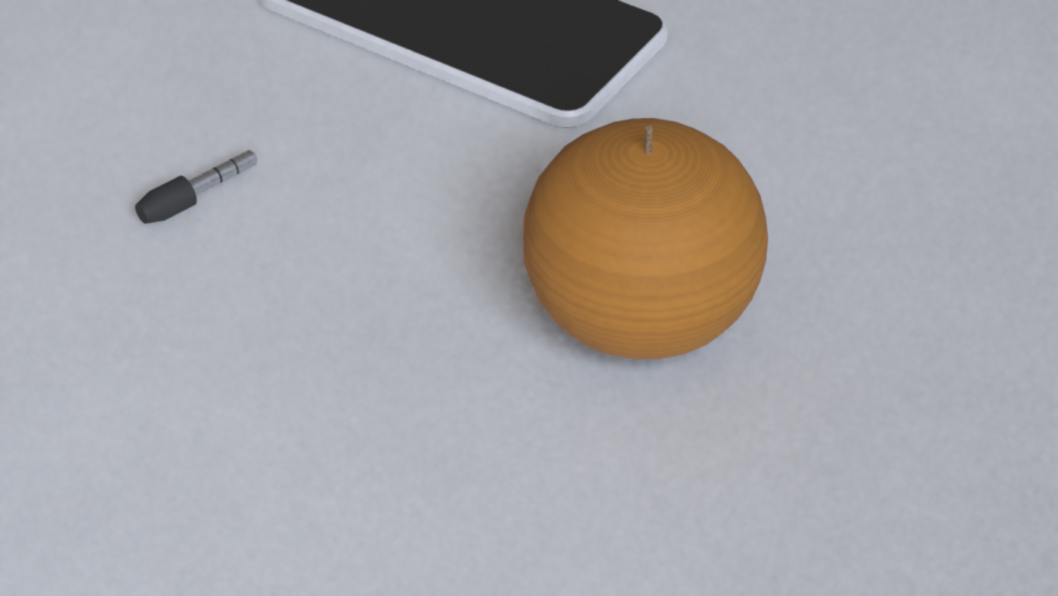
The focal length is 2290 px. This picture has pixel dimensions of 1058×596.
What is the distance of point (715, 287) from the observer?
0.748m

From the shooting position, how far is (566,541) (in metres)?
0.732

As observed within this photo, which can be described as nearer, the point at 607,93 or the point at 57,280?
the point at 57,280

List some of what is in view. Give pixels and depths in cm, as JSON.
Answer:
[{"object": "plug", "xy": [187, 190], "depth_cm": 84.2}]

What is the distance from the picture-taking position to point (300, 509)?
29.25 inches

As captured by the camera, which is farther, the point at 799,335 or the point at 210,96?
the point at 210,96

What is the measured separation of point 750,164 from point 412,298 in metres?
0.145

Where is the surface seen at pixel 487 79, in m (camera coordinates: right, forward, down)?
(-0.016, 0.892, -0.085)

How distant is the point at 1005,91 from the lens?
898 mm

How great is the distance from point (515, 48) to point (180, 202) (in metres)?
0.153

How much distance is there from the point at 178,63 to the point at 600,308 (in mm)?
252

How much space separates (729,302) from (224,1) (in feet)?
0.971

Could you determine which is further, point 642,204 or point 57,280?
point 57,280

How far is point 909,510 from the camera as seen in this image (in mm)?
741

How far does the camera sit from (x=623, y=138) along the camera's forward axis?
760 mm

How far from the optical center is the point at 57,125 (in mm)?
886

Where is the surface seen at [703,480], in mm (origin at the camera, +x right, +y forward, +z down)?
(57, 751, 60)

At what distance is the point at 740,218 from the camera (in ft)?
2.466
